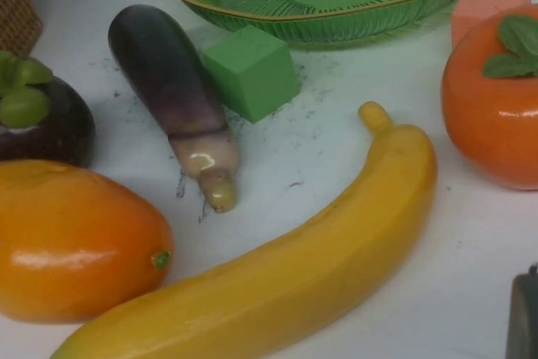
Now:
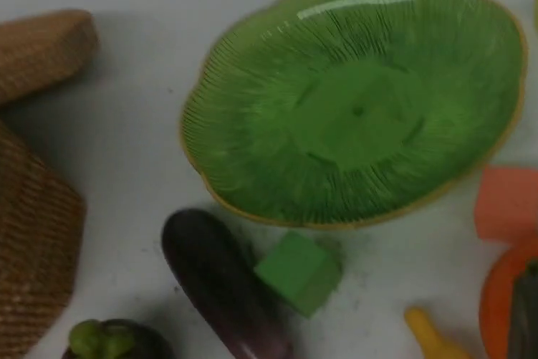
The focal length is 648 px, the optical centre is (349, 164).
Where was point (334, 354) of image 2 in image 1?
[275, 150]
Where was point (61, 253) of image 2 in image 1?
[2, 46]
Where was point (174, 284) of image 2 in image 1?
[115, 90]
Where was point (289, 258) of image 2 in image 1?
[243, 44]
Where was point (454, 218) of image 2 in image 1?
[429, 50]
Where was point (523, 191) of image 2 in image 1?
[506, 1]
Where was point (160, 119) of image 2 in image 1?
out of view
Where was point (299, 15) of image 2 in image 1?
out of view
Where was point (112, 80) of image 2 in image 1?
out of view
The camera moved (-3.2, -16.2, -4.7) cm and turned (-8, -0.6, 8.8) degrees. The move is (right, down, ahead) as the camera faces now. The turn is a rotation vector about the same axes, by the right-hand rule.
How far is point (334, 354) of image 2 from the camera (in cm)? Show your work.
Same point in image 1: (275, 150)
Lens distortion: small
Without the rotation = (275, 150) rotated by (8, 0.6, -8.8) degrees = (273, 70)
Shift in y = 70 - 354 = -284 px
Pixels from centre = 70 - 164 = -94 px
Depth = (focal length * move down - pixels from centre * move ahead) / shift = (648 * (-16.2) - (-94) * (-4.7)) / (-284) = (-10497.6 - 441.8) / (-284) = -10939.4 / (-284) = 38.5 cm
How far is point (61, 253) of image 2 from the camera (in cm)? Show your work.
Same point in image 1: (2, 46)
Lens distortion: small
Without the rotation = (2, 46) rotated by (8, 0.6, -8.8) degrees = (-21, 7)
Shift in y = 7 - 253 = -246 px
Pixels from centre = 7 - 164 = -157 px
Depth = (focal length * move down - pixels from centre * move ahead) / shift = (648 * (-16.2) - (-157) * (-4.7)) / (-246) = (-10497.6 - 737.9) / (-246) = -11235.5 / (-246) = 45.7 cm
